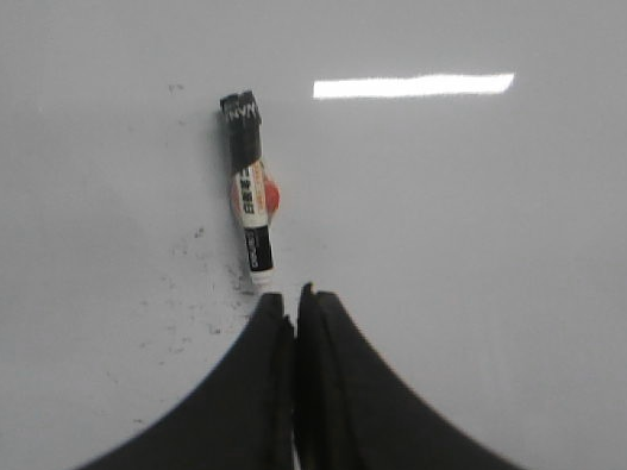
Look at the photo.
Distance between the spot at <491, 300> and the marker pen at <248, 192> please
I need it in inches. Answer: 6.8 inches
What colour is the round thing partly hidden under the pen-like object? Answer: Red.
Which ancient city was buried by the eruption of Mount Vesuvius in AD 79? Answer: Pompeii.
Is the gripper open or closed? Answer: It looks closed.
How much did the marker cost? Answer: Can't tell from the photo.
